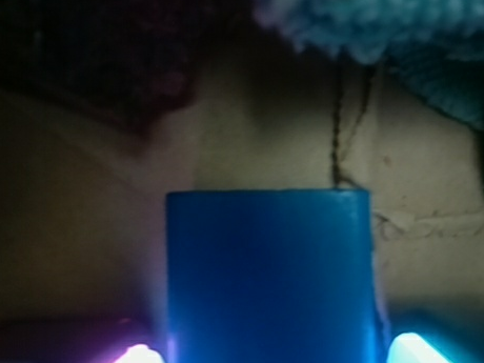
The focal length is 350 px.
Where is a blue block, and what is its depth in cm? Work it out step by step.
Pixel: (274, 339)
Opposite edges: (170, 331), (376, 326)
Apparent size = sqrt((376 - 170)**2 + (331 - 326)**2) = 206 px
Actual size ~ 3.9 cm
Depth = focal length * actual size / apparent size = 350 * 3.9 / 206 = 6.6 cm
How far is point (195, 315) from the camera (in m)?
0.065
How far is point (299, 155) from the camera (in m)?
0.072
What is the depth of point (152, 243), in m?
0.071
